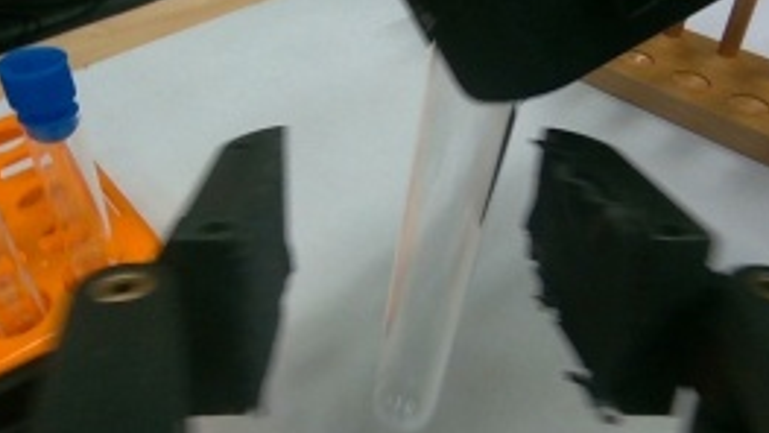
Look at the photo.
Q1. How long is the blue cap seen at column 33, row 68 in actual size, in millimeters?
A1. around 24 millimeters

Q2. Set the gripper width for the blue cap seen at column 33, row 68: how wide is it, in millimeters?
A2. around 15 millimeters

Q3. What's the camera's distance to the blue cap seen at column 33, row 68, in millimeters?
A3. around 147 millimeters

